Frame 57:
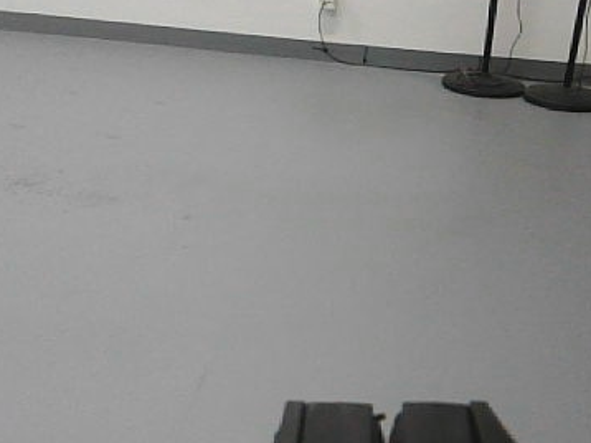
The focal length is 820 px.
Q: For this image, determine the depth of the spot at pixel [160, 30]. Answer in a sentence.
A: From the lens, the spot at pixel [160, 30] is about 13 ft away.
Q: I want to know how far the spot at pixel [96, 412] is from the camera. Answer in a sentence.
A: The spot at pixel [96, 412] has a depth from the camera of 5 ft.
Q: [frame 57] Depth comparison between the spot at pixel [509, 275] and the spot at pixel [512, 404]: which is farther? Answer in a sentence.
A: Of the pair the spot at pixel [509, 275] and the spot at pixel [512, 404], the one farther out is the spot at pixel [509, 275].
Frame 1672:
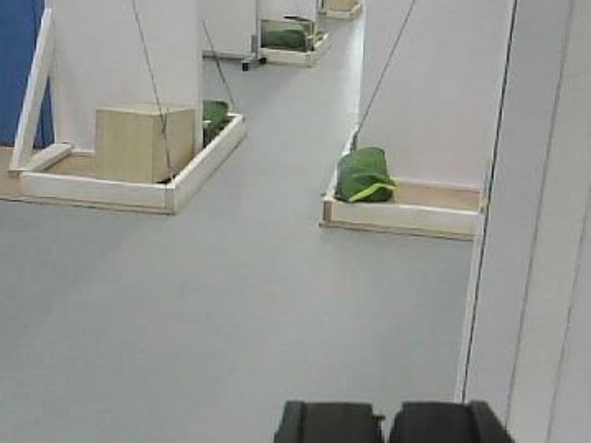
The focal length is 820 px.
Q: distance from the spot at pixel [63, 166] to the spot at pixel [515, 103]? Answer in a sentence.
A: A straight line from the spot at pixel [63, 166] to the spot at pixel [515, 103] would be 10 ft long.
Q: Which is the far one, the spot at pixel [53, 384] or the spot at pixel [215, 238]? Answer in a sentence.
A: Comparing the spot at pixel [215, 238] and the spot at pixel [53, 384], the more distant object is the spot at pixel [215, 238].
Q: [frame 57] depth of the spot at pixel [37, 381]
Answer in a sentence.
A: The z-distance from the camera to the spot at pixel [37, 381] is 5 ft.
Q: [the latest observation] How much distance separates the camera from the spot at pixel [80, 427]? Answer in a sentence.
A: The spot at pixel [80, 427] appears at a camera distance of 6 ft.
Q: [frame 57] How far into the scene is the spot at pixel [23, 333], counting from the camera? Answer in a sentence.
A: The z-distance from the camera to the spot at pixel [23, 333] is 6 ft.
